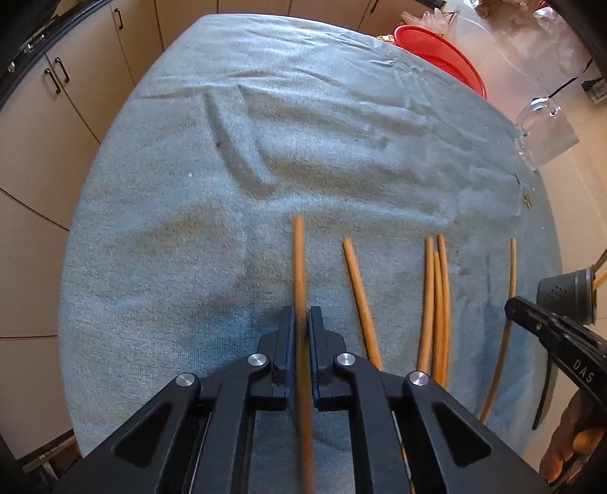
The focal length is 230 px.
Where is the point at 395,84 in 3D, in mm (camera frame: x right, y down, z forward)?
(110, -197, 205)

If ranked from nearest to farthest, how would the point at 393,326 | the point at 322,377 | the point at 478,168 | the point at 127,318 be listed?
the point at 322,377
the point at 127,318
the point at 393,326
the point at 478,168

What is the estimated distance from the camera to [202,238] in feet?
0.417

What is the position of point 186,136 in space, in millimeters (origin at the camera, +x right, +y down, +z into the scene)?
(-83, -84, 139)

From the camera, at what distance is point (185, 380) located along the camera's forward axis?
6.1 centimetres

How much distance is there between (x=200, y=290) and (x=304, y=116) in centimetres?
14.8

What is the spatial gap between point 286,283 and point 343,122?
0.451 ft

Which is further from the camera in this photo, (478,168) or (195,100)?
(478,168)

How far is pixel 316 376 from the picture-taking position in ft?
0.238

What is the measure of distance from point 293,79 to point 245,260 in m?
0.170

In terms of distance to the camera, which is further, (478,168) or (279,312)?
(478,168)

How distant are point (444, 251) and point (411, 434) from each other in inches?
5.74

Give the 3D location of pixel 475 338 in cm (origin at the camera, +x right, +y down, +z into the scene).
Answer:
(15.2, 7.4, 15.2)

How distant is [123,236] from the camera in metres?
0.116

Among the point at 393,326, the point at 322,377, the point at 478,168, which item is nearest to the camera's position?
the point at 322,377

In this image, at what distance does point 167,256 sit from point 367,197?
13.6 cm

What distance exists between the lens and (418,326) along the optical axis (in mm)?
143

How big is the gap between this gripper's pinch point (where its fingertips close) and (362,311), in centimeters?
3.7

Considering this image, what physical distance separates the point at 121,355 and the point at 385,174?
0.222 meters

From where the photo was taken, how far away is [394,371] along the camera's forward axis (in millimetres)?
132

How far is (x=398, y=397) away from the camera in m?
0.062

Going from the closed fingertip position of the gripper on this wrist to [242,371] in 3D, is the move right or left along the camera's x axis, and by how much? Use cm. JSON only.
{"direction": "left", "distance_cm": 2.0}

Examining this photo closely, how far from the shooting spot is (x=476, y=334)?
0.154 meters

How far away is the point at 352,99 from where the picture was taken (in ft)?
0.589

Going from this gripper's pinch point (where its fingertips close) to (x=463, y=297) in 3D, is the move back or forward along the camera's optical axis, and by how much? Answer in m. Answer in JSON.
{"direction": "forward", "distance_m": 0.027}

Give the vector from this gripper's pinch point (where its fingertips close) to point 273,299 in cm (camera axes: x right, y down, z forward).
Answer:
(-1.5, -0.9, -0.2)
